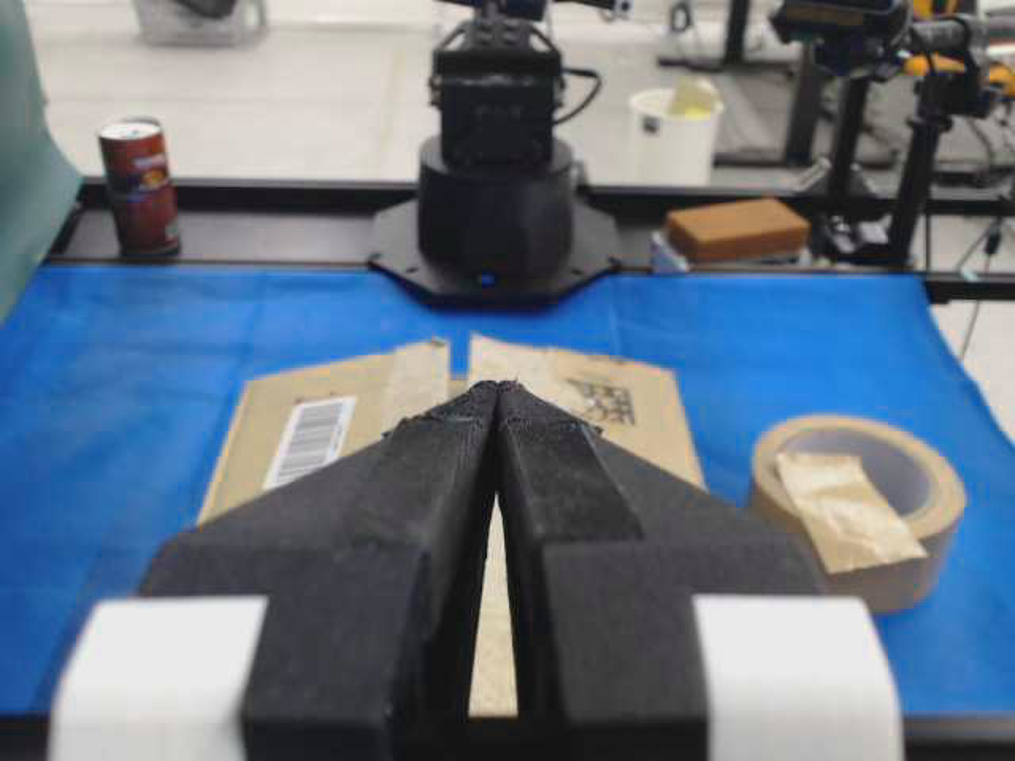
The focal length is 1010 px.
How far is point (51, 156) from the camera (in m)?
0.837
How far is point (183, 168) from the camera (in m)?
2.823
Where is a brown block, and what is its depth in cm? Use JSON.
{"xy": [738, 230], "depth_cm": 80.3}
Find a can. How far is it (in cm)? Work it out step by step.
Position in the image: (140, 189)
Edge pixels: (109, 196), (173, 185)
Apparent span = √((173 - 109)² + (196 - 185)²) = 65 px
Actual span ≈ 5.1 cm
Distance = focal length · actual span / apparent span = 1010 · 5.1 / 65 = 79.2 cm
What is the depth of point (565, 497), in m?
0.089
